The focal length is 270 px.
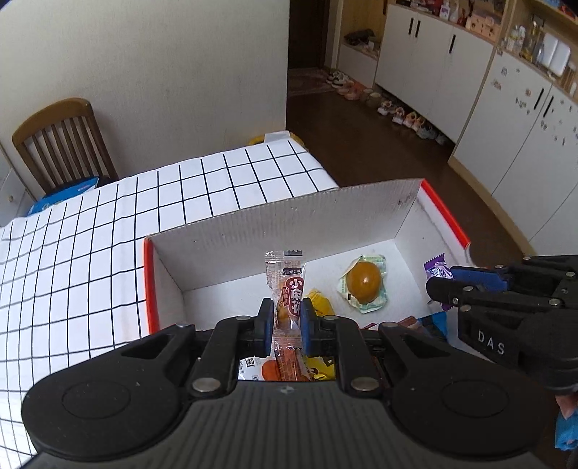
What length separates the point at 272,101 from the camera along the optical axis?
3.543ft

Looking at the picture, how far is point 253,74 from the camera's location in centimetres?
94.1

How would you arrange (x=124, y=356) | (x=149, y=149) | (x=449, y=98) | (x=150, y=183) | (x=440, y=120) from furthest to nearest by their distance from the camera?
(x=440, y=120), (x=449, y=98), (x=149, y=149), (x=150, y=183), (x=124, y=356)

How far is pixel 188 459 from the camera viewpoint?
0.035 m

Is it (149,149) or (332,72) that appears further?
(332,72)

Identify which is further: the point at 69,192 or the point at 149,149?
the point at 149,149

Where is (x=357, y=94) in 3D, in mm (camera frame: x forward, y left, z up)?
(2085, -636, 1302)

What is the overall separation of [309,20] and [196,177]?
2.638 metres

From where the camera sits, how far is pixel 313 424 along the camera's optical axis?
4.7 cm

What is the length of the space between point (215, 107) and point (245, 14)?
0.413 m

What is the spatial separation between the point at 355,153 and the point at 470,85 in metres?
0.930

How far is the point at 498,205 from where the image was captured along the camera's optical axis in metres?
1.315

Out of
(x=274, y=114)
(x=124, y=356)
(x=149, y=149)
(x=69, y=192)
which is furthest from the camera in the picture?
(x=274, y=114)

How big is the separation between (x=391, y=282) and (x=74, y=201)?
514 millimetres

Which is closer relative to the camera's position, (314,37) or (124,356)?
(124,356)

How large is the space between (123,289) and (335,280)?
25.6 cm

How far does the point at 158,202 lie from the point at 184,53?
2.475ft

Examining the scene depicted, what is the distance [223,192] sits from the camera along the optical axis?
1.237 feet

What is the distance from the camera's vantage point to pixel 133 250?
1.043ft

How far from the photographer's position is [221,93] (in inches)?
37.55

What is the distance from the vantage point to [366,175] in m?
1.526

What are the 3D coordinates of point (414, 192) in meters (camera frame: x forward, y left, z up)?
(0.264, -0.138, 0.053)

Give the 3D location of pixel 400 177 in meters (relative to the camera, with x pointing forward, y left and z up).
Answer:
(1.535, -0.706, 0.396)
